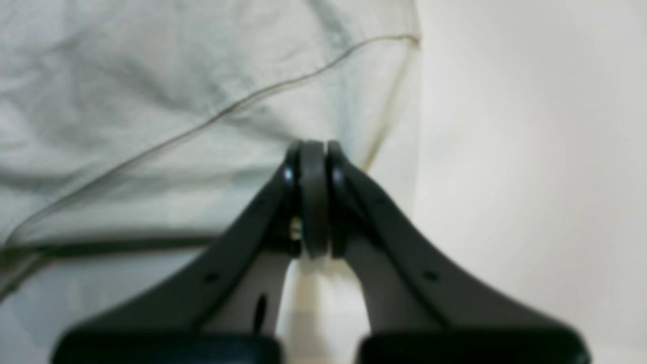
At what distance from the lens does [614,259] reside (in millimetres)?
131

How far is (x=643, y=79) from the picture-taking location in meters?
0.131

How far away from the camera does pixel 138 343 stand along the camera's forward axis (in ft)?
0.123

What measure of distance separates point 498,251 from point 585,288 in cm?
4.6

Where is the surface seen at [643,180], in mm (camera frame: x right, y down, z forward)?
(155, -1, 131)

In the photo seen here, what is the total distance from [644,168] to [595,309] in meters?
0.072

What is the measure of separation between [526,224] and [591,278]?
0.041 m

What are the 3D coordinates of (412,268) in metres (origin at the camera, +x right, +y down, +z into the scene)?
(0.019, 0.019, 0.060)

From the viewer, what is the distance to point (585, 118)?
0.433 ft

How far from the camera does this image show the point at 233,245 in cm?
6.8

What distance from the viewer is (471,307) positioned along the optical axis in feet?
0.164

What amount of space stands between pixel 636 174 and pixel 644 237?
0.101 feet

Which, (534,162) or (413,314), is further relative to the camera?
(534,162)

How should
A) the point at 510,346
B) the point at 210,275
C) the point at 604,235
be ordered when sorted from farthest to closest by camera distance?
the point at 604,235 → the point at 210,275 → the point at 510,346

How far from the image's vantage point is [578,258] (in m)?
0.132

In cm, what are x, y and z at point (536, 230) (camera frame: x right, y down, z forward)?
(10.2, 2.3, 13.2)

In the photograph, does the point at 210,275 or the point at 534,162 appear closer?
the point at 210,275

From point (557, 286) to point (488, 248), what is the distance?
0.126ft

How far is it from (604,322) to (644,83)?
11.8 cm

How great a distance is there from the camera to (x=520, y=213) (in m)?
0.133

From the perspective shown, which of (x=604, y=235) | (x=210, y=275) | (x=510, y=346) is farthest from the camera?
(x=604, y=235)

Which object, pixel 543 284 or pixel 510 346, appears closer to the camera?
pixel 510 346

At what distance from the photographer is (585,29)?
0.132 metres
